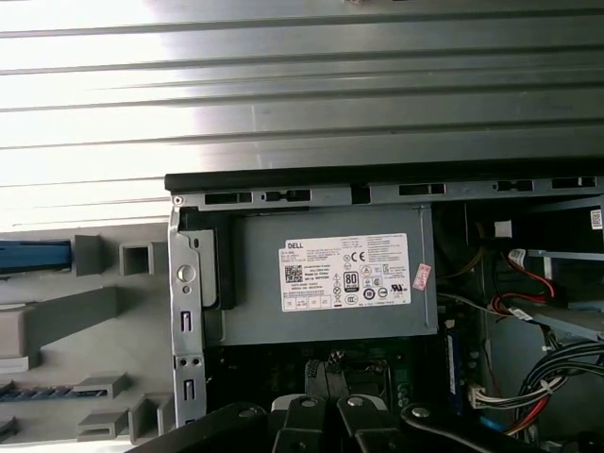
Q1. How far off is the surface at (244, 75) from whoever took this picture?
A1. The surface at (244, 75) sits about 0.378 m away.

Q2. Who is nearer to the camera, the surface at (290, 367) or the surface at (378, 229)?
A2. That's the surface at (378, 229).

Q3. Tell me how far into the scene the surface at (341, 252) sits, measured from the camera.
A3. About 0.222 m.

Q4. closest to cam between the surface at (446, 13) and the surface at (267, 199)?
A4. Should be the surface at (267, 199).

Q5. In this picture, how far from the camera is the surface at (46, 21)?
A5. Depth: 0.375 m.

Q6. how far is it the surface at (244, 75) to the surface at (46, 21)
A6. I'd say 0.208 m.

